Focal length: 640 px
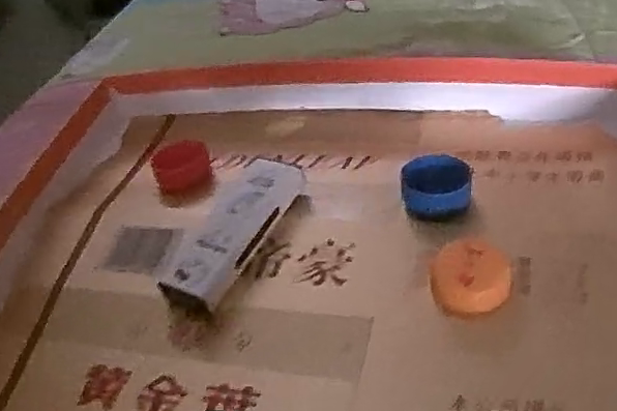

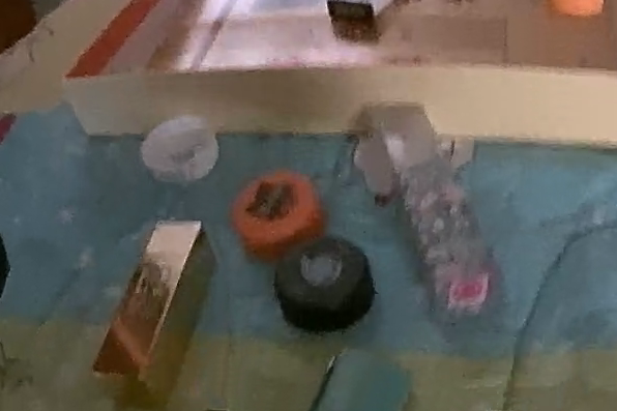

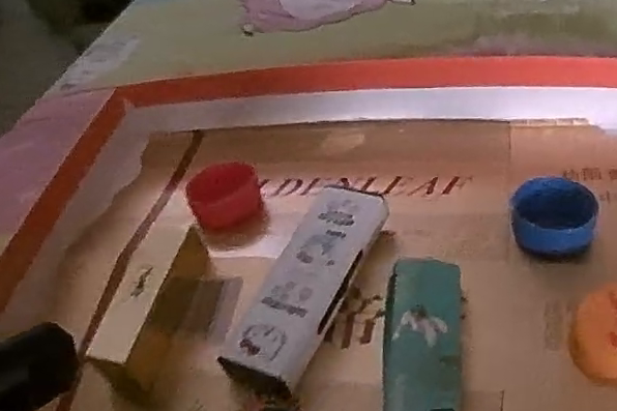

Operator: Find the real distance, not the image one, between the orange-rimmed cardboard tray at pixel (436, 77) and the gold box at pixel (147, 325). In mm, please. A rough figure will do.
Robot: Around 153 mm.
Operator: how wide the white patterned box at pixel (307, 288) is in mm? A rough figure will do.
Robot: Around 26 mm.
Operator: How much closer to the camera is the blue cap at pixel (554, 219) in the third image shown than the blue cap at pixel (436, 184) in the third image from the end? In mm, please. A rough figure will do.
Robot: 52 mm.
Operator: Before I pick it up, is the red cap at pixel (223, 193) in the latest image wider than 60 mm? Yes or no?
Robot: No.
